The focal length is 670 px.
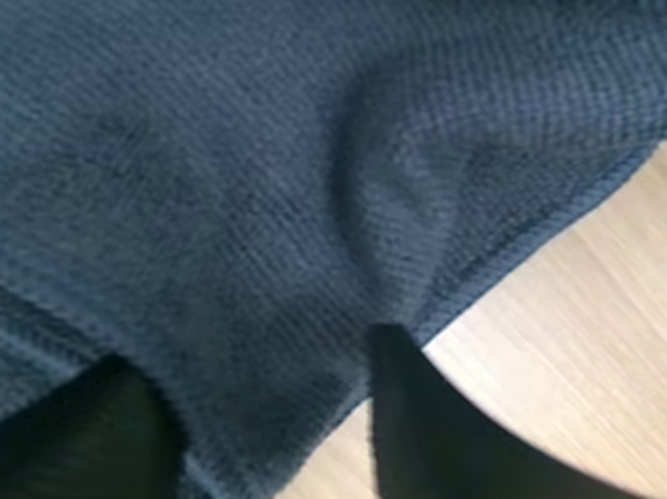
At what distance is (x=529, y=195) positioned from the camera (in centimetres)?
12.9

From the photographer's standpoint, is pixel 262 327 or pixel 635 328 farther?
pixel 635 328

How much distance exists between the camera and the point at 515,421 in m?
0.158

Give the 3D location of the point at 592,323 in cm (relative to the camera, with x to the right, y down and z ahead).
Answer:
(6.3, 1.8, 16.2)

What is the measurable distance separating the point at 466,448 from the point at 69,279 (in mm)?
69

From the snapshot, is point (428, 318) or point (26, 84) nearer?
point (26, 84)

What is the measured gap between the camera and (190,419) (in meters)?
0.115

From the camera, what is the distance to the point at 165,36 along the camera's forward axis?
10.4cm

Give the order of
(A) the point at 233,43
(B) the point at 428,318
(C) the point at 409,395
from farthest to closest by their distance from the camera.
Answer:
1. (B) the point at 428,318
2. (A) the point at 233,43
3. (C) the point at 409,395

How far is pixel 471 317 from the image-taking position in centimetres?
15.1

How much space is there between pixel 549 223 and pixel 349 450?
0.207 ft

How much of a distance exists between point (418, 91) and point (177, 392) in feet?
0.213

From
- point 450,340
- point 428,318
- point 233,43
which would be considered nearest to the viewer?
point 233,43

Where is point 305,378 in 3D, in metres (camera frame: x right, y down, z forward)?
(-0.005, 0.023, 0.121)

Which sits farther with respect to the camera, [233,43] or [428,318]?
[428,318]

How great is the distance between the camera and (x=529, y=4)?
0.359 ft

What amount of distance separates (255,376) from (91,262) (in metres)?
0.034

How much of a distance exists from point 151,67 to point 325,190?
0.036 metres

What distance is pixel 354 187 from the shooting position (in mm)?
117

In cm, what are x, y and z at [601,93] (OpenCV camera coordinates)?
(4.6, -2.7, 11.1)

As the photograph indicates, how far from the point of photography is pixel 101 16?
0.101m

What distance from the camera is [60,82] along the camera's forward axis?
0.333 ft

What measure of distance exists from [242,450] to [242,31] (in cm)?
7.2
